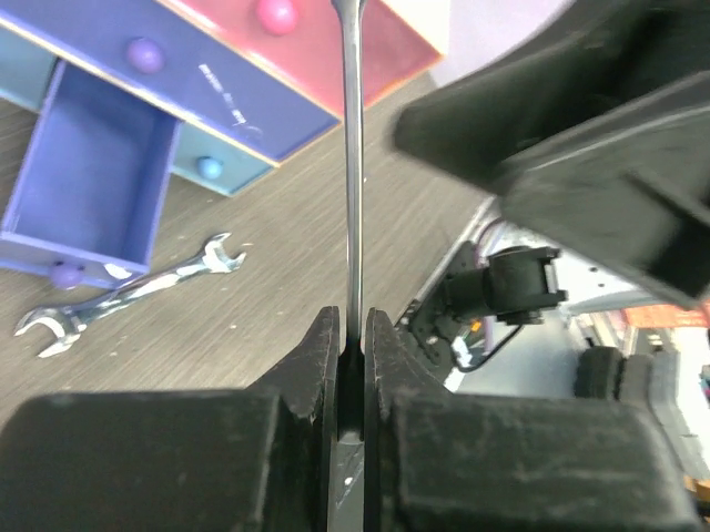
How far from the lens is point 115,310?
0.31 meters

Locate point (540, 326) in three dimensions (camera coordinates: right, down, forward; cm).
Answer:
(32.0, 10.1, 74.8)

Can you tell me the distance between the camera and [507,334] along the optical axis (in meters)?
0.67

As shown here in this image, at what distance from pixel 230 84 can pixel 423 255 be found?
1.205 ft

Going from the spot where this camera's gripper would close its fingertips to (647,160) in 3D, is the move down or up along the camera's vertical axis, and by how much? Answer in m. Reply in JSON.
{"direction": "up", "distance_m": 0.042}

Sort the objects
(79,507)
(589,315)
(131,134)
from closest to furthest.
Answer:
1. (79,507)
2. (131,134)
3. (589,315)

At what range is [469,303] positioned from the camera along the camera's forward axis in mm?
544

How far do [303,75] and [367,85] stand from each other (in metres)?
0.04

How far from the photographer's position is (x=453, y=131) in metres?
0.14

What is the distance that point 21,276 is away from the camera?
0.925ft

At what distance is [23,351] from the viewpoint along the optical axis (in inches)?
10.81

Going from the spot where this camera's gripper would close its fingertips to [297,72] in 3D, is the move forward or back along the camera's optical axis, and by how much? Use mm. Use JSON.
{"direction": "forward", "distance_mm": 97}

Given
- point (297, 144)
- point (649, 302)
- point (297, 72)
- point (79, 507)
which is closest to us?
point (79, 507)

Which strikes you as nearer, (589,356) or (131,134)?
(131,134)

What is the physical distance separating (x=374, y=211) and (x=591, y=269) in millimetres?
247

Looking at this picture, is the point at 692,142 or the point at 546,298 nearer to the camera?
the point at 692,142

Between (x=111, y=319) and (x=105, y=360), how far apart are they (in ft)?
0.10

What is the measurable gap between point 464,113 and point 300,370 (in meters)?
0.09

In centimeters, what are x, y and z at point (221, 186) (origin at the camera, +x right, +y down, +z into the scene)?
(-11.8, -7.2, 38.4)

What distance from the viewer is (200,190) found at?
38.0 cm

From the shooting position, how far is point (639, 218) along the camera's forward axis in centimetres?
11.3

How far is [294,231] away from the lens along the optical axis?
440 millimetres

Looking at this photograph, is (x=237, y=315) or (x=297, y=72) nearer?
(x=297, y=72)

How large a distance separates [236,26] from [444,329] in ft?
1.40

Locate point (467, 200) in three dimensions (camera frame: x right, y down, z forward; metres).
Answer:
(0.176, -0.107, 0.682)

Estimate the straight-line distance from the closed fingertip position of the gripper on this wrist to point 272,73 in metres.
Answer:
0.17

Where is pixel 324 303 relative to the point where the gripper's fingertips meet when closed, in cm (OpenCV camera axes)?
(-2.9, 1.9, 29.9)
